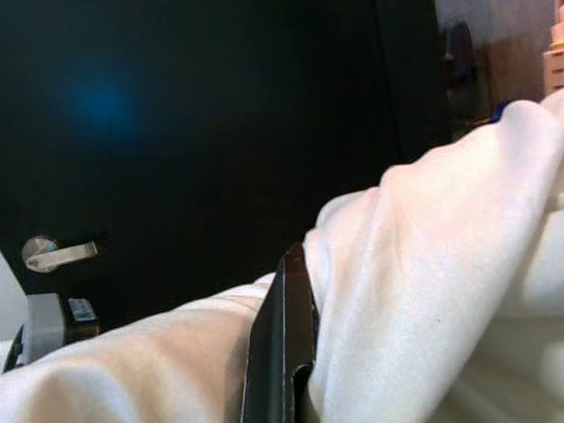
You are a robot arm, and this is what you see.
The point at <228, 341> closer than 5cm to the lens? No
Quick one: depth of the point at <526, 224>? 6.5cm
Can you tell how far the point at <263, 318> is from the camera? 7.7cm
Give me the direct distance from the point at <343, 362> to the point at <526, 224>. 4.2cm
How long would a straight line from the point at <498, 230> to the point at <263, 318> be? 4.9cm
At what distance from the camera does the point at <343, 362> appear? 6.3cm
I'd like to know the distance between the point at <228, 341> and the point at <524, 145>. 7.8cm
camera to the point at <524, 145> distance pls 7.7cm
